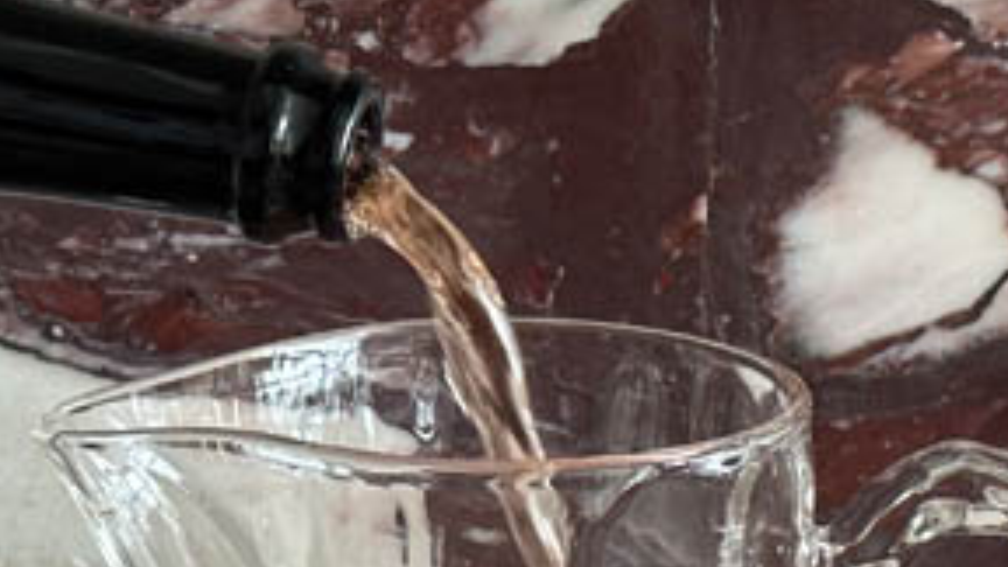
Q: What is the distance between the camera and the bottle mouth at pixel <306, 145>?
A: 88.8 cm
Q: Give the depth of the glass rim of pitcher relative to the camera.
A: 88.6 cm
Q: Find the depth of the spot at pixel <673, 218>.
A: 119.5 cm
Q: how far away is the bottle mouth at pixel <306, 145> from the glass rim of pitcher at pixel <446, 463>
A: 5.9 cm
